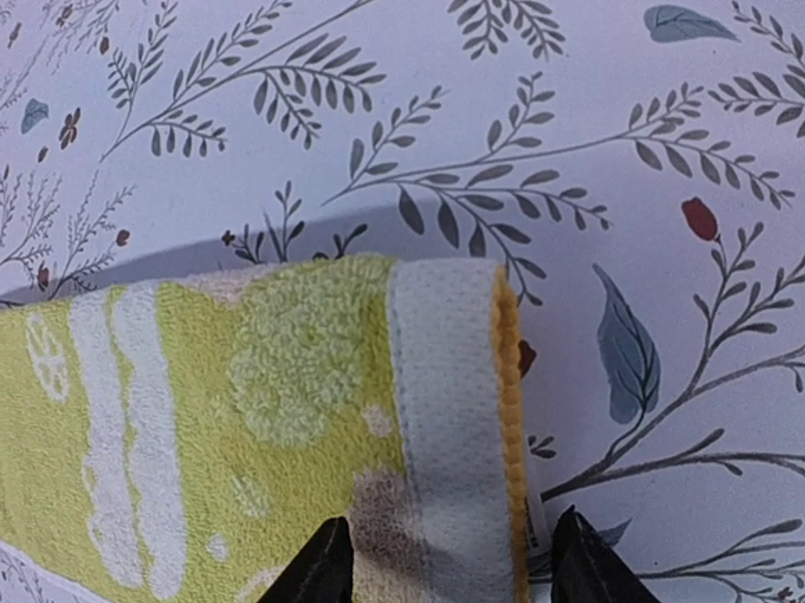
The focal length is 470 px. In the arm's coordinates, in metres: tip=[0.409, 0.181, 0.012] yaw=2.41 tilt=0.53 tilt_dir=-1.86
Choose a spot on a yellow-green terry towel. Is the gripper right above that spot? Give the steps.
Yellow-green terry towel: at (189, 420)
Where the gripper would land: (452, 538)
Offset right in the picture ≈ -0.067 m
Offset up in the picture ≈ 0.023 m
Picture right, in the arm's axes = (cos(yaw), sin(yaw)) = (cos(2.41), sin(2.41)) = (-0.744, 0.668)
Picture up, in the arm's axes = (-sin(yaw), cos(yaw)) = (-0.668, -0.744)
Move = offset right × picture right + offset up × picture up = -0.067 × (-0.744, 0.668) + 0.023 × (-0.668, -0.744) = (0.034, -0.062) m
Target = tip + move = (0.409, 0.181) + (0.034, -0.062) = (0.443, 0.119) m
Length of the move = √(0.034² + (-0.062)²) = 0.071 m
Lined up (within 0.02 m)? 0.071 ≥ 0.02, so no
